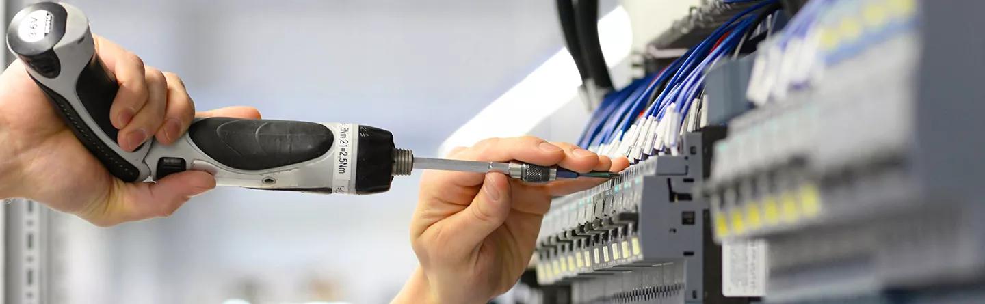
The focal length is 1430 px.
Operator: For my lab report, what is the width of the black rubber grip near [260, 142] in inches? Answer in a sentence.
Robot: The width across the black rubber grip near [260, 142] works out to 1.2 inches.
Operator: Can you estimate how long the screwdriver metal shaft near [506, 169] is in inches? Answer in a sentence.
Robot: The estimate for the length of the screwdriver metal shaft near [506, 169] is 4.8 inches.
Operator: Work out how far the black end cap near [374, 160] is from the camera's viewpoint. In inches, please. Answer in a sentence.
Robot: From where the picture was taken, the black end cap near [374, 160] is about 33.8 inches away.
